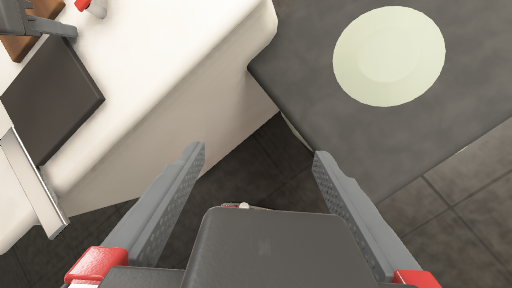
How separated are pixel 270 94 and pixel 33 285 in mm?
2069

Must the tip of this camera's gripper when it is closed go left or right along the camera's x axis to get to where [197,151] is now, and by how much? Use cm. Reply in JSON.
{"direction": "left", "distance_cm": 4.1}

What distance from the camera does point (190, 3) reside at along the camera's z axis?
0.329 m

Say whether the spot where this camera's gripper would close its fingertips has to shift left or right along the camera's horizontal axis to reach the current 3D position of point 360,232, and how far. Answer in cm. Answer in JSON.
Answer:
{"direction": "right", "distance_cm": 4.0}

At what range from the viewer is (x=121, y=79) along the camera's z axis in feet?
1.181

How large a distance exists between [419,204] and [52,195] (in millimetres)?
1143

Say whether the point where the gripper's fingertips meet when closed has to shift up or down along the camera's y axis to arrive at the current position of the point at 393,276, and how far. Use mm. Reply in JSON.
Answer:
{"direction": "down", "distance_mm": 34}

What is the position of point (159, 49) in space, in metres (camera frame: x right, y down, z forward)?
(-0.147, -0.144, 0.342)

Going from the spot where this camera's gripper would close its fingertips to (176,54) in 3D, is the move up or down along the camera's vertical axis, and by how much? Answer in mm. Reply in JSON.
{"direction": "up", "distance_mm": 142}

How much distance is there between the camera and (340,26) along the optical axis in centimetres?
43.4

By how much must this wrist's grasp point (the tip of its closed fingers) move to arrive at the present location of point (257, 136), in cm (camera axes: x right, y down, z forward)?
(0.5, -4.6, 91.8)

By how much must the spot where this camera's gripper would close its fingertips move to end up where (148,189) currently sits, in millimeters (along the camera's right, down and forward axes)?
(-53, 12, -63)

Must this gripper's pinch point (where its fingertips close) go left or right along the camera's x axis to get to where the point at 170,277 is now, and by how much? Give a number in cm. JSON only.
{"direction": "left", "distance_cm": 2.4}

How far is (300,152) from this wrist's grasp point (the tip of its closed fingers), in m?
0.887

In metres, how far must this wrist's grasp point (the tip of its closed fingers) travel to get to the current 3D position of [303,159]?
0.887

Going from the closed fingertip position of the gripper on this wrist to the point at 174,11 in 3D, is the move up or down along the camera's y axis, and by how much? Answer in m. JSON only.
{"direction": "up", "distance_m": 0.207}

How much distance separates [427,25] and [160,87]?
46.5 centimetres

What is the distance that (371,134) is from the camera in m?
0.417

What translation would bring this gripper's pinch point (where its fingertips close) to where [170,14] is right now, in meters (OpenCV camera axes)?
(-0.131, -0.203, 0.169)

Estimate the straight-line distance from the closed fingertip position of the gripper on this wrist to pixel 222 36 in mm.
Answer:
238
